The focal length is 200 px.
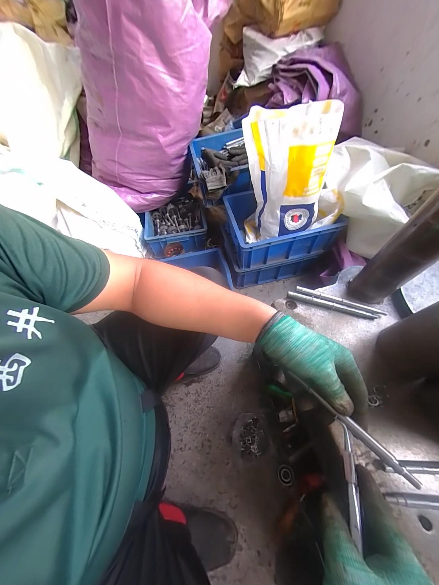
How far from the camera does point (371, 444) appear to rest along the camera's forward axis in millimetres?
216

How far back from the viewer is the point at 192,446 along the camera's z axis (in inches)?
26.11

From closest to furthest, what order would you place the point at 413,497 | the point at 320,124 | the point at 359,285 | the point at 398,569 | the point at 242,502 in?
the point at 398,569 < the point at 413,497 < the point at 359,285 < the point at 320,124 < the point at 242,502

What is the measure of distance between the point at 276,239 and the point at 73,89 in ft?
3.73

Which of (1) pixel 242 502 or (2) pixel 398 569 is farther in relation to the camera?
(1) pixel 242 502

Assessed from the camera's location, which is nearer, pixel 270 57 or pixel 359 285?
pixel 359 285

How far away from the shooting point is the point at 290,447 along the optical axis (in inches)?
24.54

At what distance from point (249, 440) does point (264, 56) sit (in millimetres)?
1528

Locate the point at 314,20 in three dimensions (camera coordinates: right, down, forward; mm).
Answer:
(382, -1089, 810)

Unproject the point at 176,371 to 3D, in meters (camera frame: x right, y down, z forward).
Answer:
(-0.092, 0.168, 0.428)

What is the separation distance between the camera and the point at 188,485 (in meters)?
0.62

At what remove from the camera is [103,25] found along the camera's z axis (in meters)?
0.57

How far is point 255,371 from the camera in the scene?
29.67 inches

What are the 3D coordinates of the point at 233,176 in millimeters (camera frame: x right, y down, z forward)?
(52, -418, 730)

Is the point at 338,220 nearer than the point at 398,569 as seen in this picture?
No

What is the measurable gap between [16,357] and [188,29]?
32.65 inches

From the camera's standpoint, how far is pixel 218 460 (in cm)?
64.2

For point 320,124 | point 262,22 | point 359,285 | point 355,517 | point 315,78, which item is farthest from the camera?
point 262,22

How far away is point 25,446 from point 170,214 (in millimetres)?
1015

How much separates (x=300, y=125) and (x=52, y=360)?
670 mm

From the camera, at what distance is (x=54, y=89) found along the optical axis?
95.8 centimetres

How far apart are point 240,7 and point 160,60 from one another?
0.56 m

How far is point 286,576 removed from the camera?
0.52 metres
